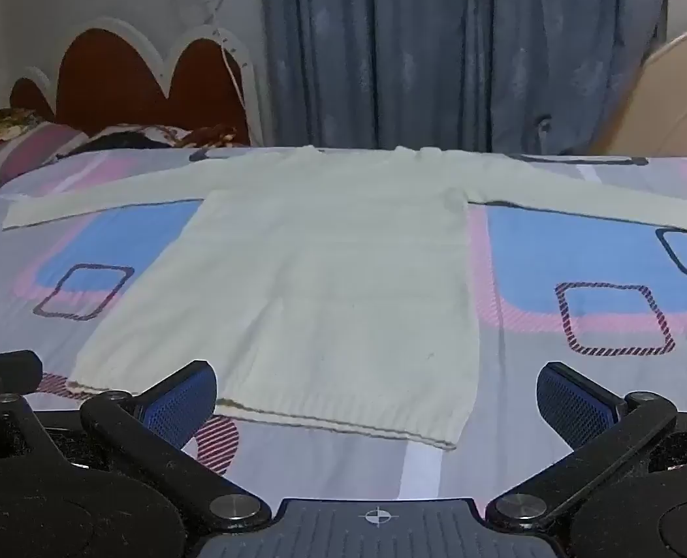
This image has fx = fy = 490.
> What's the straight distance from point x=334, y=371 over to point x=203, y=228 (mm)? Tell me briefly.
That's roughly 325 millimeters.
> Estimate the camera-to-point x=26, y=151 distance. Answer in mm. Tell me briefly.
1454 millimeters.
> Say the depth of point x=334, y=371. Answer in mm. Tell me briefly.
370 millimeters from the camera.
